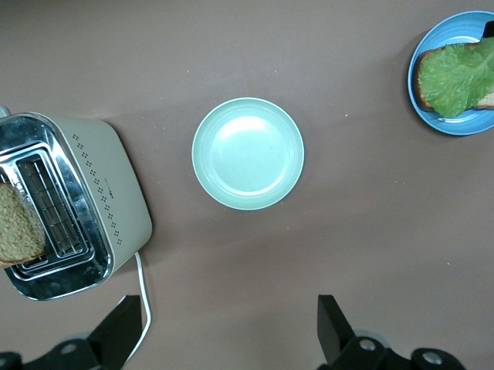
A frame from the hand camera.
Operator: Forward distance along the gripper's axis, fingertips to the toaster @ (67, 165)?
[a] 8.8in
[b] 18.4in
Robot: a
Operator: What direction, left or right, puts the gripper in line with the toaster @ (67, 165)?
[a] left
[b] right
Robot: a
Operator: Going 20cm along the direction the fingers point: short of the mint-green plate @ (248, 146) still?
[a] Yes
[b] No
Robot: a
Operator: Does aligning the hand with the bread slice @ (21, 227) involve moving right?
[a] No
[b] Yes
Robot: a
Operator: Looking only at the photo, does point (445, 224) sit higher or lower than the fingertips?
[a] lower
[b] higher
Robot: b
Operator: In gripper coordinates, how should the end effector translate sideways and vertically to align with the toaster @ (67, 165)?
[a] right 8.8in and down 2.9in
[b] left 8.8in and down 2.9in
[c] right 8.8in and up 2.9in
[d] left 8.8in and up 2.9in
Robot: d
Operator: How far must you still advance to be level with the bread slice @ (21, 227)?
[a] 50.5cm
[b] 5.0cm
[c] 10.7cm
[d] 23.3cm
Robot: d
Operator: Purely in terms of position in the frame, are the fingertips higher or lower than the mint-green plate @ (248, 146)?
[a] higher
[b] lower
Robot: b
